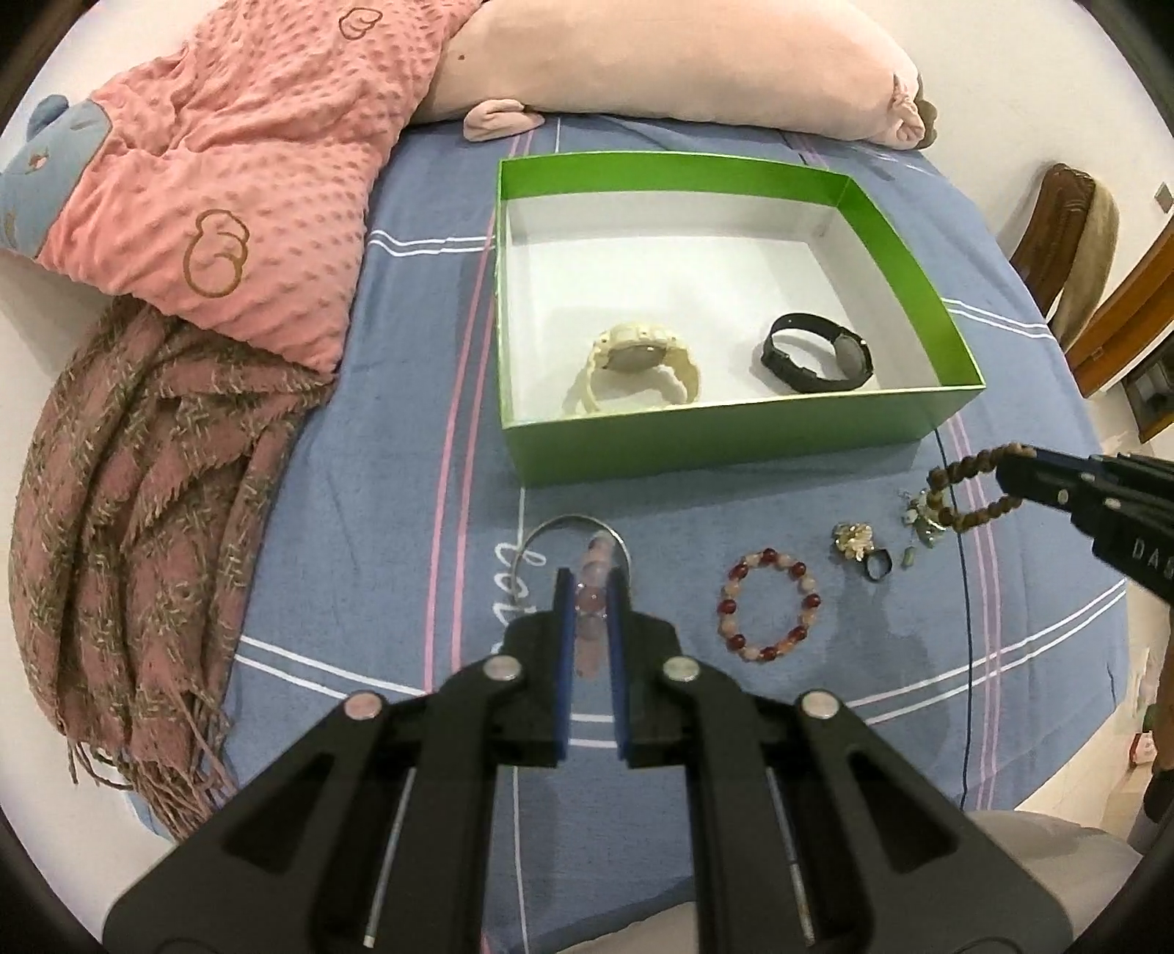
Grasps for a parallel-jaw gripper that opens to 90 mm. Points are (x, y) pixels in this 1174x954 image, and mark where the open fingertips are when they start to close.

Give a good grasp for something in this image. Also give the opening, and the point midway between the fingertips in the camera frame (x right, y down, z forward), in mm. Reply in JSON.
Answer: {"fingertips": [[839, 506], [864, 576]], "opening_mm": 42, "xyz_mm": [148, 41, 216]}

